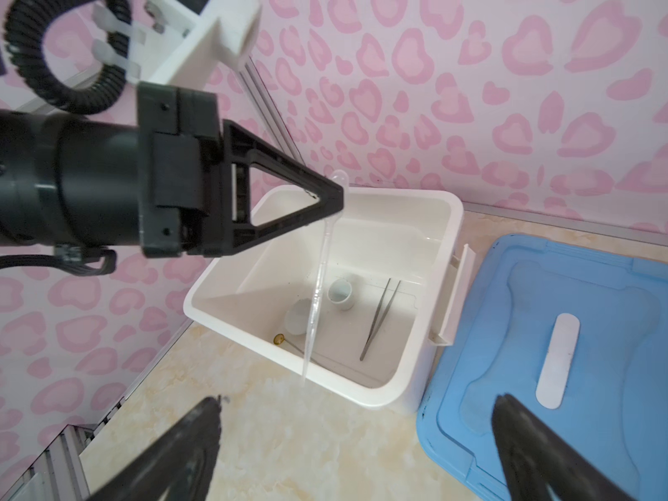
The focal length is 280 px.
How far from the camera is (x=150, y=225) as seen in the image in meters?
0.116

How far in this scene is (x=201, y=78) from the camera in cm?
16.3

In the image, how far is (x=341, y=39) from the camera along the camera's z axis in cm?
47.8

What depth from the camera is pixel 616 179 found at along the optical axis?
362mm

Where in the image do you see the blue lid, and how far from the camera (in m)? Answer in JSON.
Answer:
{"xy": [607, 304], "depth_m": 0.322}

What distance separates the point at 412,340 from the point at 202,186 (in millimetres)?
195

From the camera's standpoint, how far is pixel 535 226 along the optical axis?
0.438 meters

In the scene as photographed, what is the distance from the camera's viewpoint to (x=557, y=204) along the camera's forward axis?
43.8cm

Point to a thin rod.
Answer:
(295, 345)

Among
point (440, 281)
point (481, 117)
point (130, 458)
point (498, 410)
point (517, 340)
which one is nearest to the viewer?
point (498, 410)

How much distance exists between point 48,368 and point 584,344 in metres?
0.861

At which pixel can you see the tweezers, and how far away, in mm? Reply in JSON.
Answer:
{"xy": [377, 325], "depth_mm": 444}

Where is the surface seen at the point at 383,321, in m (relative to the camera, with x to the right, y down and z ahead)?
(0.082, 0.107, 0.447)

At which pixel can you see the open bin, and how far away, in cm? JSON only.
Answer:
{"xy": [451, 242], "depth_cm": 27.9}

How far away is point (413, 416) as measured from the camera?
1.161ft

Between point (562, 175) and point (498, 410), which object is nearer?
point (498, 410)

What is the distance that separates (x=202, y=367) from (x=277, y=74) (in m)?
0.587

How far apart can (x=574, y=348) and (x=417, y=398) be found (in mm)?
194

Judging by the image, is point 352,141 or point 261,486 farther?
point 352,141

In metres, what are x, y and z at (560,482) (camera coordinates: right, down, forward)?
(0.051, 0.049, 0.059)

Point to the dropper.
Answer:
[319, 278]

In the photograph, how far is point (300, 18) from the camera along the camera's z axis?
1.644 ft
